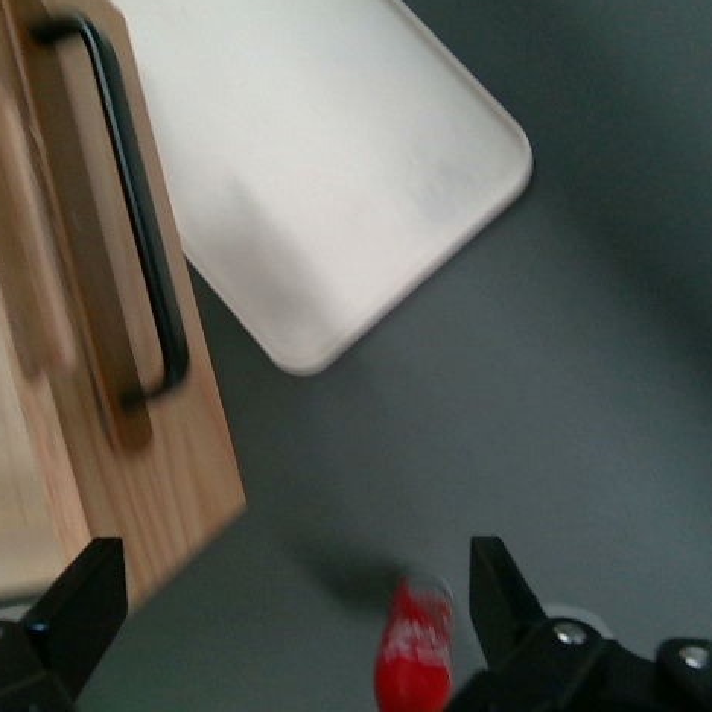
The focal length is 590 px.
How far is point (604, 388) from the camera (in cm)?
45.4
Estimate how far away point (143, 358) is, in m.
0.247
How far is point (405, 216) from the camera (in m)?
0.475
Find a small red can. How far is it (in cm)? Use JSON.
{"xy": [413, 657], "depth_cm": 38.8}
